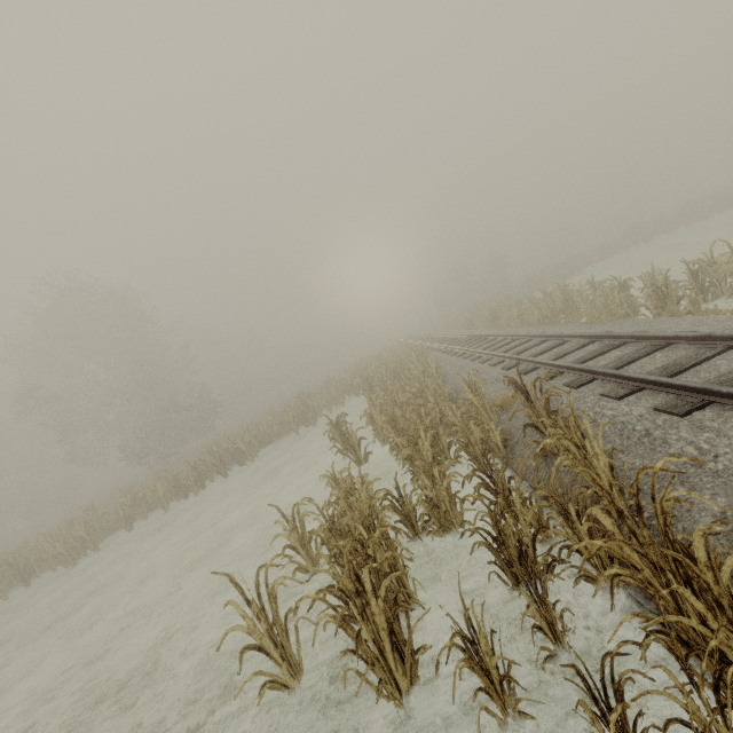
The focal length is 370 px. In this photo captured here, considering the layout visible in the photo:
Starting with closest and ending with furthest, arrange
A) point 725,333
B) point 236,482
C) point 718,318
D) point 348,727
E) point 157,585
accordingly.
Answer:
point 348,727, point 725,333, point 718,318, point 157,585, point 236,482

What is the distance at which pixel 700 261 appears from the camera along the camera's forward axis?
10.6m

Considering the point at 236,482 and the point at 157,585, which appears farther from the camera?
the point at 236,482

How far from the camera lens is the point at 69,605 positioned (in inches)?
467

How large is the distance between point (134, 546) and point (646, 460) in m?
17.8

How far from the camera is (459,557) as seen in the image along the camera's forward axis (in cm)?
579

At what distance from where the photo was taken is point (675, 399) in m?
5.12

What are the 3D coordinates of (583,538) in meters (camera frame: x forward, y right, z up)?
(3.87, 2.29, -1.82)

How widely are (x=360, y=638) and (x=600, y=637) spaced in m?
2.43

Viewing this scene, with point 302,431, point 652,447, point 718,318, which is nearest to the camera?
point 652,447

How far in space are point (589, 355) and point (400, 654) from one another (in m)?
7.45

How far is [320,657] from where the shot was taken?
5.12 m

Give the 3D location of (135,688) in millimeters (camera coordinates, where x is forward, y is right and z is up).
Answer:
(6285, -3958, -5529)

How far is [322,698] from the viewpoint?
451 cm

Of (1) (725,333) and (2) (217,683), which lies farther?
(1) (725,333)

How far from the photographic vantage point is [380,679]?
3666mm

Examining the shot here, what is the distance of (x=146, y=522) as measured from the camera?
59.3ft

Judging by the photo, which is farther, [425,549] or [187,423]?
[187,423]
